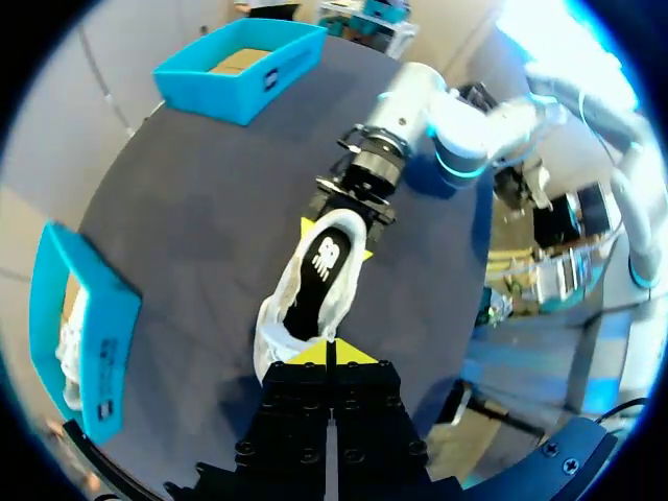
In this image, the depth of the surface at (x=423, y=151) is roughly 474 millimeters.
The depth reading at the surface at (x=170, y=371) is 276 millimeters.
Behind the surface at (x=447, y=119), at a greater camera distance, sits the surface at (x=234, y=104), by 75 millimeters.
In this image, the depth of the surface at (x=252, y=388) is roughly 304 millimeters.
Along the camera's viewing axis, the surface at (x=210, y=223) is 346 millimeters out.
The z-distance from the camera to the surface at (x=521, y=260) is 1482 millimeters.
